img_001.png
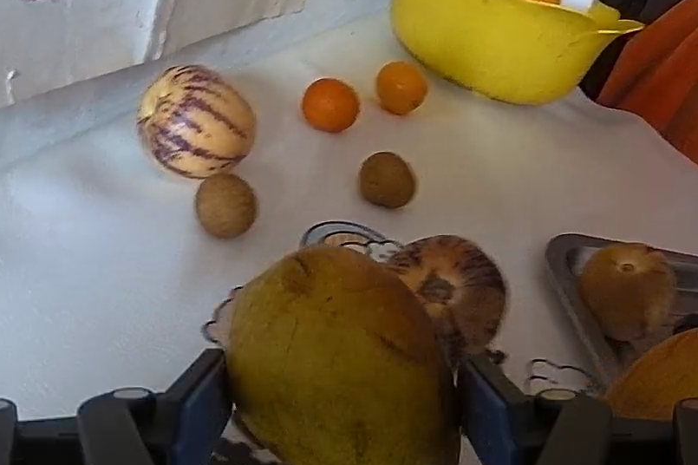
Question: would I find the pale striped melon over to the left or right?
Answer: left

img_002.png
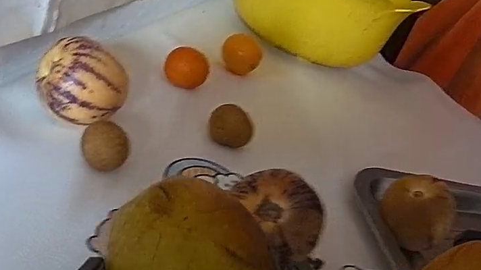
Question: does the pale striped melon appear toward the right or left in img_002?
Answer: left

